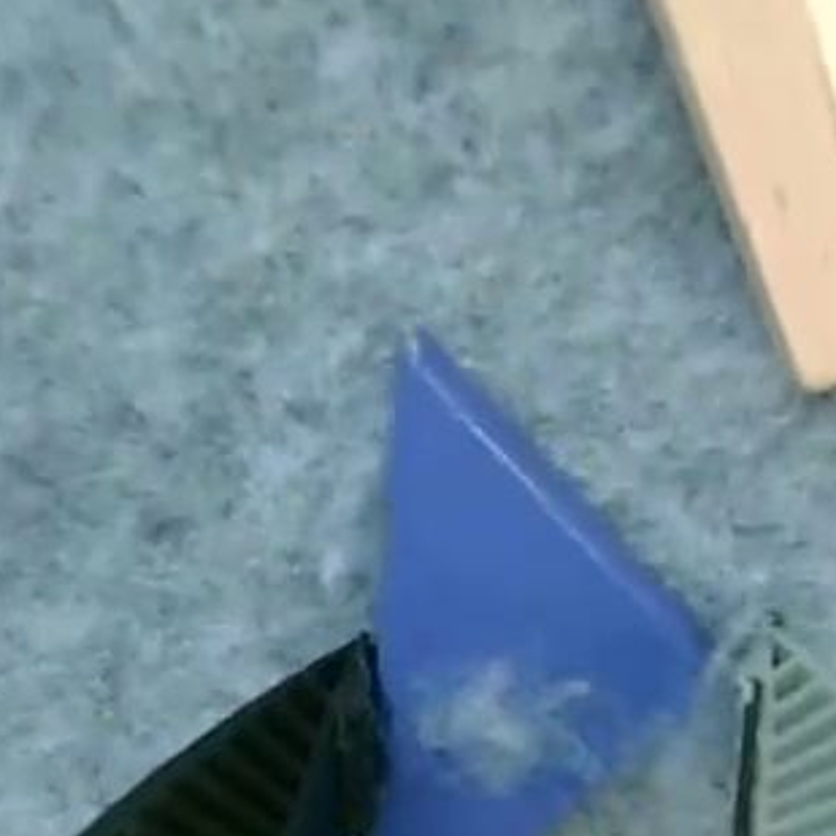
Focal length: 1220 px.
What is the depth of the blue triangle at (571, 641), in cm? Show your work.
Real size ≈ 3.1 cm
Edges: (373, 634), (706, 647)
Size in the image = √((706 − 373)² + (647 − 634)²) = 333 px
Depth = focal length × real size / size in the image = 1220 × 3.1 / 333 = 11.4 cm
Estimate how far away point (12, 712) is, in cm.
12.4
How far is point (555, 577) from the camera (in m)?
0.11
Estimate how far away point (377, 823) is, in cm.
12.2
